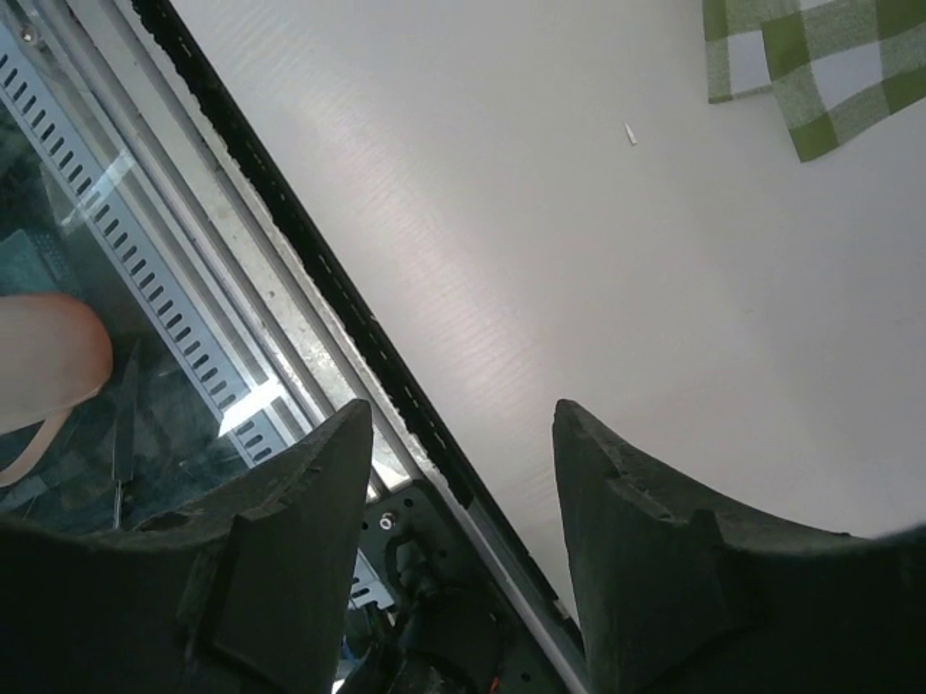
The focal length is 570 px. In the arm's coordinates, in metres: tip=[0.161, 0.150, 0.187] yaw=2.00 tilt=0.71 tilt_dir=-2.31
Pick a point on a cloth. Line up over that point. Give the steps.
Cloth: at (841, 61)
Spot straight below the gripper: (563, 301)
Gap right in the picture ≈ 0.120 m
Gap up in the picture ≈ 0.116 m
Picture right, in the arm's axes = (cos(yaw), sin(yaw)) = (cos(2.00), sin(2.00)) = (-0.416, 0.909)
Picture up, in the arm's axes = (-sin(yaw), cos(yaw)) = (-0.909, -0.416)
Move = gap right · picture right + gap up · picture up = 0.120 · (-0.416, 0.909) + 0.116 · (-0.909, -0.416) = (-0.155, 0.061) m
Target = tip + move = (0.161, 0.150) + (-0.155, 0.061) = (0.006, 0.211) m
Length of the move = √((-0.155)² + 0.061²) = 0.167 m
Lined up before the move (within 0.02 m)? 0.167 ≥ 0.02, so no
